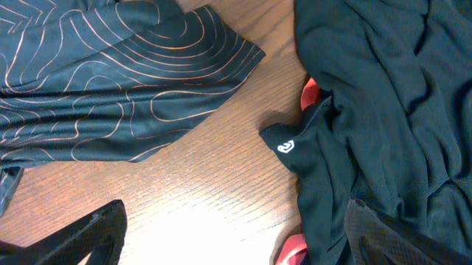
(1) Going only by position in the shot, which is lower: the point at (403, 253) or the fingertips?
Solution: The point at (403, 253) is lower in the shot.
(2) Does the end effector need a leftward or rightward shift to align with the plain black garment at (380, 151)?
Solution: Hmm, right.
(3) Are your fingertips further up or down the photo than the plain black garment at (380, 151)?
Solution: In the photo, the fingertips appear further down.
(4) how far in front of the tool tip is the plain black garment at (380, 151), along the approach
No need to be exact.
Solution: 5 inches along the approach axis.
